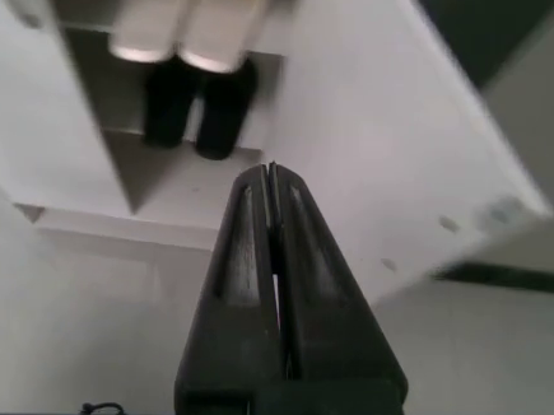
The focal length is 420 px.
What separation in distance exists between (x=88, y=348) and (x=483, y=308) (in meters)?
0.988

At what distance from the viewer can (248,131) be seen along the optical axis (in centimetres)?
76.7

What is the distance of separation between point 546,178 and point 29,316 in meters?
1.077

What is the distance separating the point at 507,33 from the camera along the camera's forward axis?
43.6cm

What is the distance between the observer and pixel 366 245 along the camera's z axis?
1.275 feet

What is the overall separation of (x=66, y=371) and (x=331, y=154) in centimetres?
85.4

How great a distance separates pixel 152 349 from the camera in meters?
0.970

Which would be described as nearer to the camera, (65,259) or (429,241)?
(429,241)

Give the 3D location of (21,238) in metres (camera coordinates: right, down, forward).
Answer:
(-0.652, 0.080, 1.009)

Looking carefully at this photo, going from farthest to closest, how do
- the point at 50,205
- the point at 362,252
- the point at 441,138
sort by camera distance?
the point at 50,205 > the point at 362,252 > the point at 441,138

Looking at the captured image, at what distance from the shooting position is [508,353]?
109.5 centimetres

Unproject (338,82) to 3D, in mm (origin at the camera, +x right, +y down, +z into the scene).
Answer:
(52, -110, 371)

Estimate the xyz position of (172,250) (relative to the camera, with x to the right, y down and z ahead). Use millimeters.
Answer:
(-271, 110, 1063)

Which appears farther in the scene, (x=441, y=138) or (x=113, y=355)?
(x=113, y=355)

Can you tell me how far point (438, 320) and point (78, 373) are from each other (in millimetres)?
884

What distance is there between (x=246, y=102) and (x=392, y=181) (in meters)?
0.496

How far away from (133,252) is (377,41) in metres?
0.896

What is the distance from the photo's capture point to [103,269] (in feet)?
3.336

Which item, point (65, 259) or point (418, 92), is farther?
point (65, 259)

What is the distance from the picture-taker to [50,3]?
0.407m

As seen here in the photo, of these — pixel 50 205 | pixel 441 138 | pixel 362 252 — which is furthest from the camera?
pixel 50 205

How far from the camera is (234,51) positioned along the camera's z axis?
508 mm

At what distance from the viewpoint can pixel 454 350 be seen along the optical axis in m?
1.077
